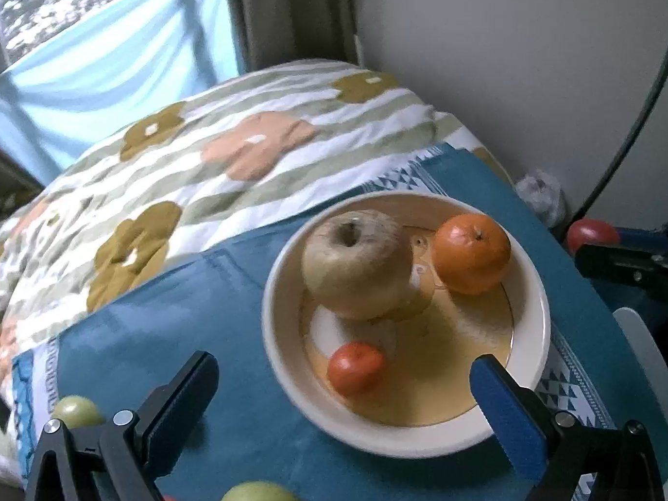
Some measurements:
Rotating the picture 90 degrees counterclockwise, which would sit farther right, the small tangerine @ (356, 368) or the pale apple? the small tangerine
Suppose a robot drags the cream bowl @ (540, 321) a little to the right. Relative to the image, is that toward the centre or away from the centre? away from the centre
If you resized a life-size image of the pale apple to match the actual dimensions of the small tangerine @ (356, 368), would you be enlarging it? no
If told to leave out the wider object, which of the small tangerine @ (356, 368) or the pale apple would you keep? the small tangerine
